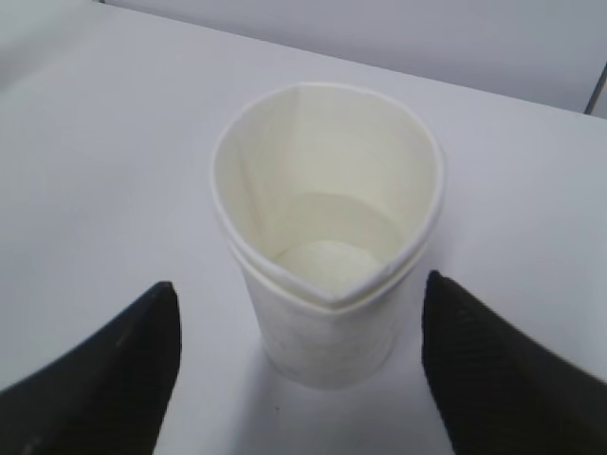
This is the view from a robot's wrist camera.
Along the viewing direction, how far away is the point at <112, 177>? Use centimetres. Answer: About 26.6 cm from the camera.
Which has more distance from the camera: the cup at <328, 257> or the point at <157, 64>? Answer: The point at <157, 64> is the farther one.
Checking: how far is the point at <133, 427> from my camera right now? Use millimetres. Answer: It's roughly 88 mm from the lens.
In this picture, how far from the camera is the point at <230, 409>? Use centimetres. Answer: Maybe 17.5 cm.
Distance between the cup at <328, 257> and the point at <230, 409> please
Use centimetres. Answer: Somewhere around 7.9 cm.
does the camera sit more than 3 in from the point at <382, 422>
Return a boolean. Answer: True
